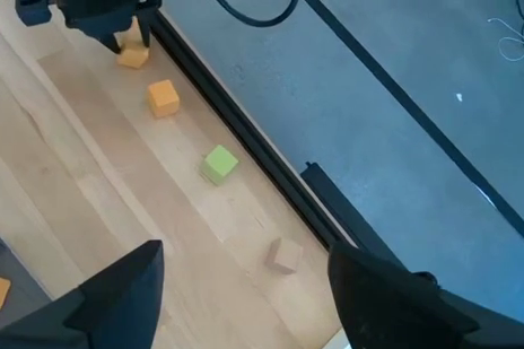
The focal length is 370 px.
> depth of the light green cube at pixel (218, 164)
42.3 centimeters.
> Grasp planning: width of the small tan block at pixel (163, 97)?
3.4 centimeters.
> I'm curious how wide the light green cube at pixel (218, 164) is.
4.0 centimeters.
